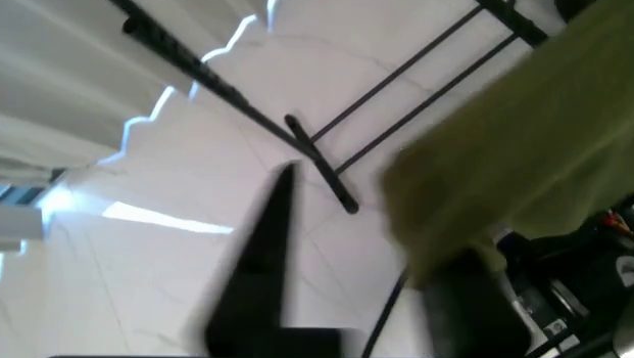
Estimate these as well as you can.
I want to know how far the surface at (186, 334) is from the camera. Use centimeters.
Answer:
110.2 centimeters.
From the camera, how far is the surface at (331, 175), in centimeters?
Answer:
104.3 centimeters.
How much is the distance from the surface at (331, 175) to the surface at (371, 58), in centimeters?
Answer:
41.6 centimeters.
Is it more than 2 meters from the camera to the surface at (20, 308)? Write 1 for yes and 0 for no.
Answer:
0
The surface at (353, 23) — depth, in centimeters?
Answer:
115.0 centimeters.
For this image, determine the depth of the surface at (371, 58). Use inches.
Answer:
43.4 inches.
